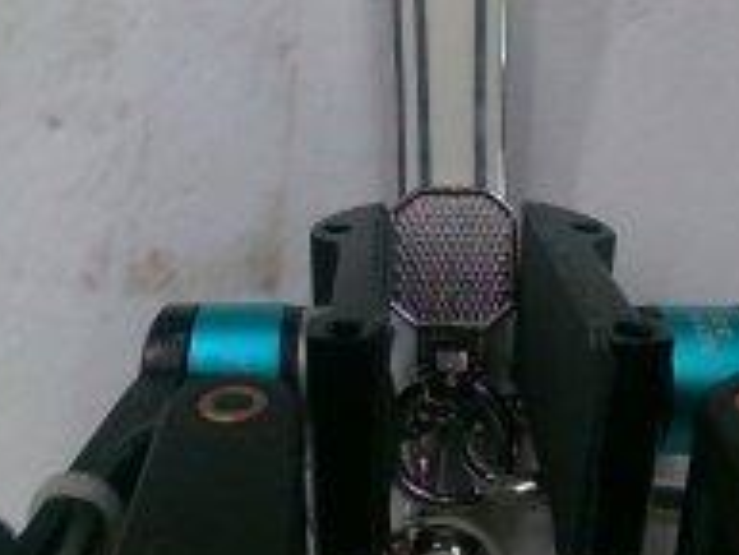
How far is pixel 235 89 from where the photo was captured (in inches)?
5.09

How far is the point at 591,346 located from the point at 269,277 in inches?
2.25

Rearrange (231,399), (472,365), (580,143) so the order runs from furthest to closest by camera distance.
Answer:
(580,143) > (472,365) > (231,399)

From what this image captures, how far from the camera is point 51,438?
4.72 inches

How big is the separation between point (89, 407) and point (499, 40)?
7.7 cm

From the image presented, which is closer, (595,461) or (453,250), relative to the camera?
(595,461)

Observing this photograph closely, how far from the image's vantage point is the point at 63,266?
0.126m

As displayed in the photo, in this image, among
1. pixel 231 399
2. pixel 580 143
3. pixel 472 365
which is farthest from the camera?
pixel 580 143

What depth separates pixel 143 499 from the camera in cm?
6.1

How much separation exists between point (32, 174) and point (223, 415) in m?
0.078

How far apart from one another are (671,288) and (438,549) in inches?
1.86

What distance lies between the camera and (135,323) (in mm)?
122

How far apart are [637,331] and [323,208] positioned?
0.057 metres

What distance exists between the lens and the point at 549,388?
87 mm

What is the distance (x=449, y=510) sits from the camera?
0.095 m

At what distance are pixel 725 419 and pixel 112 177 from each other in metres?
0.095

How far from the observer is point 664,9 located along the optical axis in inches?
4.77

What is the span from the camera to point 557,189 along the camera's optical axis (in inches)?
4.46

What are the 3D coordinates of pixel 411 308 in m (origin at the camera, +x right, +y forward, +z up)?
(0.005, 0.097, -0.004)

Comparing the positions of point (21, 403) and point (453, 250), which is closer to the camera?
point (453, 250)

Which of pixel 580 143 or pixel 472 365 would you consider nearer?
pixel 472 365

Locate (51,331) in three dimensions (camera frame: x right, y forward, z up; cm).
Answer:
(-4.7, 12.4, -0.8)

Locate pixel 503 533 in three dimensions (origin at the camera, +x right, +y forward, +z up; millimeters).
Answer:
(15, 94, -29)
